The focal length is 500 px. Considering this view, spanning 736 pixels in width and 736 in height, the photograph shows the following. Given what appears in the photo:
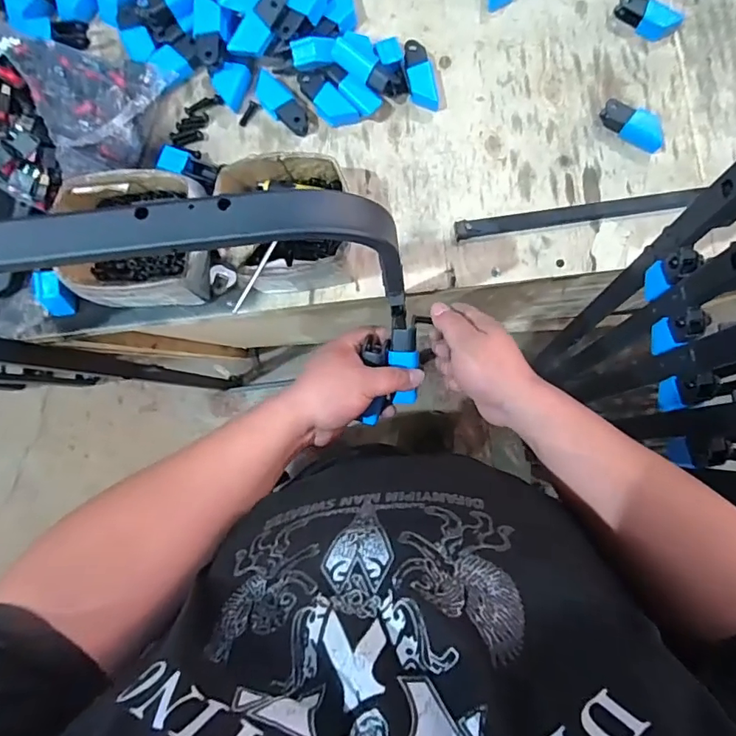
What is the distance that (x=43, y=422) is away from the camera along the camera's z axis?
4.734ft

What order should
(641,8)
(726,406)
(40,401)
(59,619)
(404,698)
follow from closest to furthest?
(404,698), (59,619), (726,406), (641,8), (40,401)

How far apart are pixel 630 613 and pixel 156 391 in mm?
1356

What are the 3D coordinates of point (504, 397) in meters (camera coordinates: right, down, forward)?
(0.117, 0.024, 0.419)

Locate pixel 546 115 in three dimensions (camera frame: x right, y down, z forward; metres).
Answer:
(0.240, -0.339, 0.633)

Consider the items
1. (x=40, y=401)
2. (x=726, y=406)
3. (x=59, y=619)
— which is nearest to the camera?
(x=59, y=619)

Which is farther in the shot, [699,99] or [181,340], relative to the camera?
[181,340]

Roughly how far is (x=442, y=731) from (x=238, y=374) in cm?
125.5

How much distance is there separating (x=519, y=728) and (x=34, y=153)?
28.88 inches

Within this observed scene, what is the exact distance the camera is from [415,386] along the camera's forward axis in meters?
0.483

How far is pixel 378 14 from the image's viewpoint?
0.650 metres

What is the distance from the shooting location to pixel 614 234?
617mm

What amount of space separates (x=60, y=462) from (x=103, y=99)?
3.695 ft

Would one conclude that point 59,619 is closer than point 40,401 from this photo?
Yes

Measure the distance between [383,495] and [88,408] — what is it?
1.322 meters

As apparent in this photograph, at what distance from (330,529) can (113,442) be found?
128.7 cm

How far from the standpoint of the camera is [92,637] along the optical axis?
0.331 m

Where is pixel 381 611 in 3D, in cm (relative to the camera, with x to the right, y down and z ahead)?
(0.9, 12.2, 26.3)

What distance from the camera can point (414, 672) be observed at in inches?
9.23

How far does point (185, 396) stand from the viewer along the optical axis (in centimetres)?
139.2

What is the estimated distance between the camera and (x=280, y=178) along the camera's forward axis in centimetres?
61.9

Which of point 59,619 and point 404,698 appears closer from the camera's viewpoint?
point 404,698

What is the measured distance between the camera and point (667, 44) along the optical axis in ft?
2.074
